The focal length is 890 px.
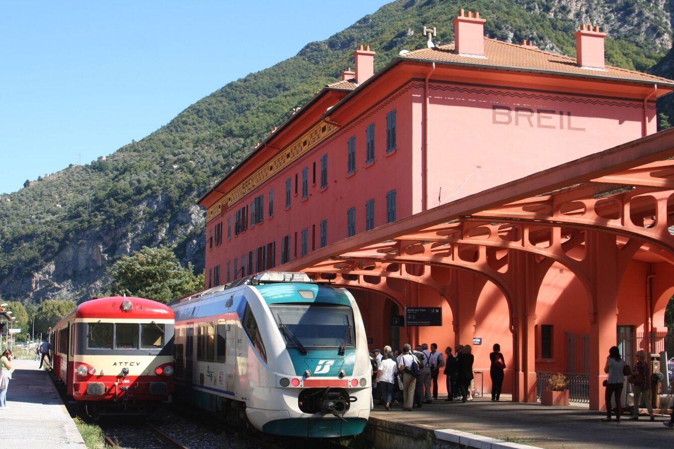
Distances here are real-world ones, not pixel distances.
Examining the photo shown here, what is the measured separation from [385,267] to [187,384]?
646 centimetres

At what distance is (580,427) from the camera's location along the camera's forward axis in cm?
1495

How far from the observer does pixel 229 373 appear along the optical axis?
17.1 meters

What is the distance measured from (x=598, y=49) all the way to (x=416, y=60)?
25.9 ft

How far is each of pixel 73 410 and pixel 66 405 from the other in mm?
1779

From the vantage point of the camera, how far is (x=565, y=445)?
12154 millimetres

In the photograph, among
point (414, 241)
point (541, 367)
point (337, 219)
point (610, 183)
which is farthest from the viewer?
point (337, 219)

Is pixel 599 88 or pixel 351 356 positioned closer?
pixel 351 356

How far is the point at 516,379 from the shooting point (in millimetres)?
20795

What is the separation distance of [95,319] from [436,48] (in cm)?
1514

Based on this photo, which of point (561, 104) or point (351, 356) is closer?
point (351, 356)

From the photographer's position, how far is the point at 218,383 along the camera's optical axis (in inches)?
716

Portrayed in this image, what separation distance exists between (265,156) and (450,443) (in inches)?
1251

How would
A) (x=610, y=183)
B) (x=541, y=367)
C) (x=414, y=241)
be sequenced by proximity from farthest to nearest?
1. (x=541, y=367)
2. (x=414, y=241)
3. (x=610, y=183)

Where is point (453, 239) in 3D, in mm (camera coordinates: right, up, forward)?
(2413, -313, 18448)

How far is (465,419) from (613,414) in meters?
3.24

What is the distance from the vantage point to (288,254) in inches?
1535

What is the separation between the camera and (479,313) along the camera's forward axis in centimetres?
2549

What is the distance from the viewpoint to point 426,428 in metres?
14.2

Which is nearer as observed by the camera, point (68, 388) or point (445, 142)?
point (68, 388)

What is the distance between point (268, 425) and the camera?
1502cm

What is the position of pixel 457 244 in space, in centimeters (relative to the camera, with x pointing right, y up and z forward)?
(265, -43, 1958)

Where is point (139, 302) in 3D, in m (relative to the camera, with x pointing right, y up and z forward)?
(-4.56, -1.79, 20.64)
